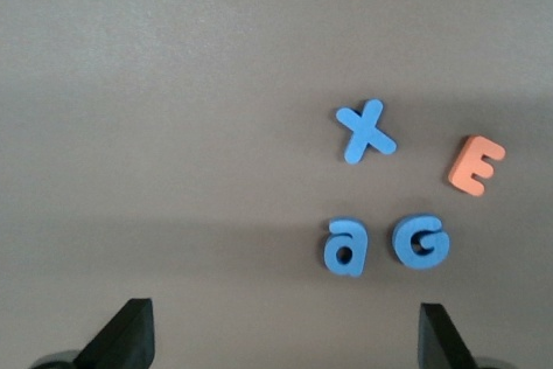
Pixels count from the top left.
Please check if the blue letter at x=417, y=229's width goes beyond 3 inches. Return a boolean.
false
